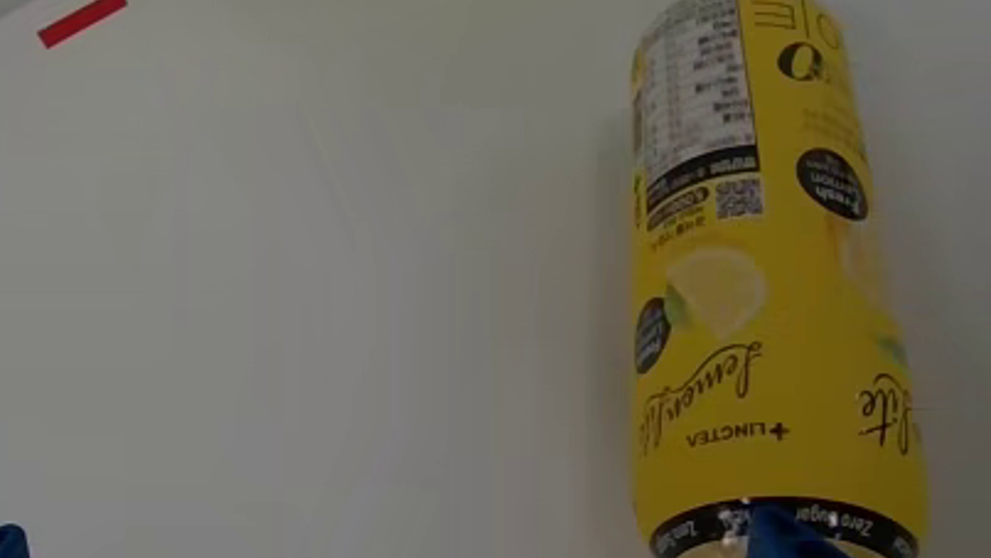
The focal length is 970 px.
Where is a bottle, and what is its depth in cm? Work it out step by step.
Pixel: (770, 315)
Edge pixels: (634, 381), (909, 378)
Apparent size = √((909 - 634)² + (381 - 378)²) = 275 px
True size ≈ 6.0 cm
Depth = focal length · true size / apparent size = 970 · 6.0 / 275 = 21.2 cm
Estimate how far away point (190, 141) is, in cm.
40.1
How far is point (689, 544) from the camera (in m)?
0.206
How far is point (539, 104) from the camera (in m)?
0.359
